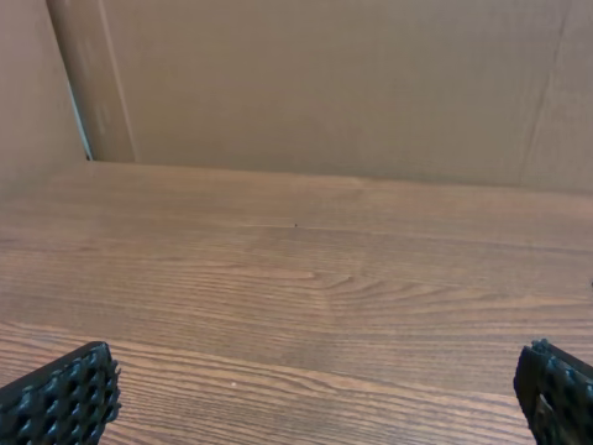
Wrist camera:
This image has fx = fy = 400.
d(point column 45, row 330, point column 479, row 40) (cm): 57
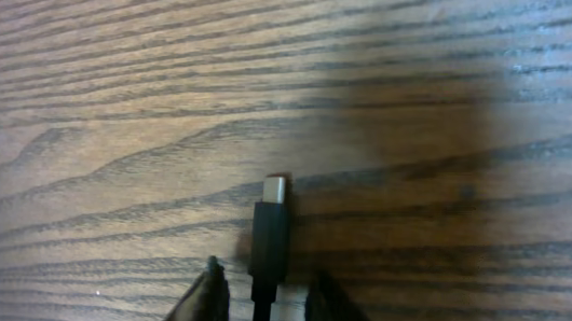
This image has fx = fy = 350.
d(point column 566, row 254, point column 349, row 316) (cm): 5
